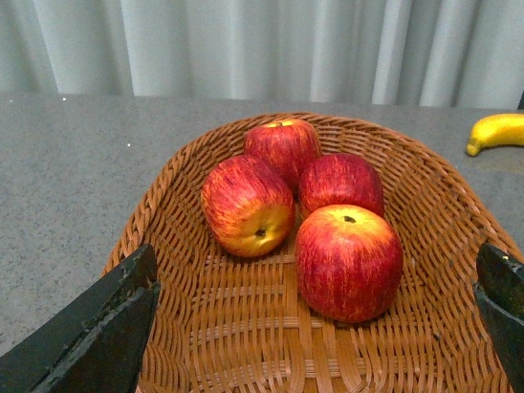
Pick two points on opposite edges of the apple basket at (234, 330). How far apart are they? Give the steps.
Real size ~ 23.7 cm
Edges: (111, 252), (520, 252)
Size in the image = 520 - 111 = 409 px
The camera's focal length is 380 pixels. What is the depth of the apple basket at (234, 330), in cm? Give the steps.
Distance = focal length * real size / size in the image = 380 * 23.7 / 409 = 22.0 cm
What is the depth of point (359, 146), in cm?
38.7
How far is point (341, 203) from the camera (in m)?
0.27
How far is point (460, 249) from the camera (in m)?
0.26
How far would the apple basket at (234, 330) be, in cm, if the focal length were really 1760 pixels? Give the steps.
Distance = focal length * real size / size in the image = 1760 * 23.7 / 409 = 102.0 cm
